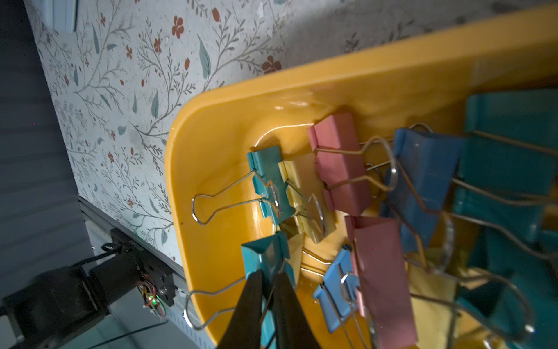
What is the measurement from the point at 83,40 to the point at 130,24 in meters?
0.135

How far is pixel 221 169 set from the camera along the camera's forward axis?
5.62 inches

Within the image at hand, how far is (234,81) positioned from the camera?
153mm

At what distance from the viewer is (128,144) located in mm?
276

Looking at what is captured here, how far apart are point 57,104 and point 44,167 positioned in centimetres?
14.9

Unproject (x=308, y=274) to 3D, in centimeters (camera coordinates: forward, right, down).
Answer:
(15.5, 3.0, 7.6)

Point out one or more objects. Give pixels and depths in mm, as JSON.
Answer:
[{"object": "teal clip", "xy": [265, 251], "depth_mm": 88}]

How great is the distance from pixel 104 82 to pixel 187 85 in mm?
181

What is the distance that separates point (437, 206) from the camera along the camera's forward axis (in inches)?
3.37

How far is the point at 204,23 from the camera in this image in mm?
155

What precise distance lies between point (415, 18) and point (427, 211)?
8.2 centimetres

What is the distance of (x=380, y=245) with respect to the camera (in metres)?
0.088

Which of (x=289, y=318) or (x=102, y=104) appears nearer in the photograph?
(x=289, y=318)

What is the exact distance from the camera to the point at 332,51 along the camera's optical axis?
112 millimetres

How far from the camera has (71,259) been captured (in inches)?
20.44

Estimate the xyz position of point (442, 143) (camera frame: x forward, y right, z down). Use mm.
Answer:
(79, 69, -10)

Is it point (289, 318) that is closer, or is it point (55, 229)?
point (289, 318)

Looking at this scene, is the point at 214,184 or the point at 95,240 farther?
the point at 95,240
